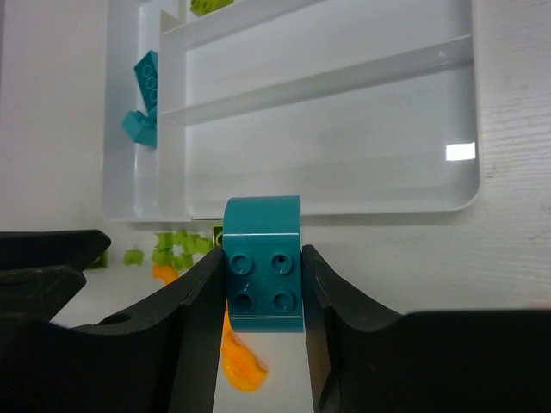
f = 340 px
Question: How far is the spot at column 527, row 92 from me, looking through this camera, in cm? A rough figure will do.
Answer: Approximately 21 cm

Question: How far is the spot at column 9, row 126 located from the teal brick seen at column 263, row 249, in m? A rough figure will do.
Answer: Approximately 0.64 m

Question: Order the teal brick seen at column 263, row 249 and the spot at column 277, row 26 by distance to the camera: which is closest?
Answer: The teal brick seen at column 263, row 249

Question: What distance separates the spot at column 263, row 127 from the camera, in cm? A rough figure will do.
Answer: Approximately 30 cm

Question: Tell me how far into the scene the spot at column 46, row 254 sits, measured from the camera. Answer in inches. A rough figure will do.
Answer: Approximately 8 in

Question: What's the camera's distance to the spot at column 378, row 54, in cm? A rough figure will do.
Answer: Approximately 25 cm

